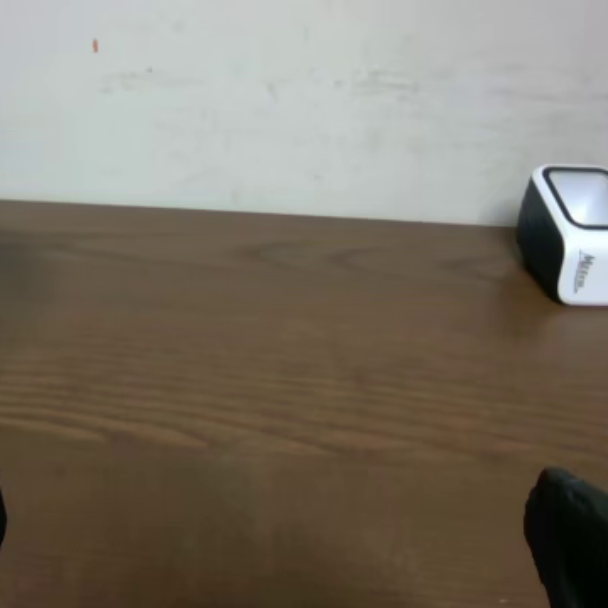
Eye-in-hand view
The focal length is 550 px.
> Along the approach vector, what's the offset from the TCP to the scanner? Give it in cm. A rough figure will do. Digits only.
35
> My fingers vs the scanner: how far apart, left to right? Give it in cm. A rough figure will do. Digits only. Use signs: + is right.
27
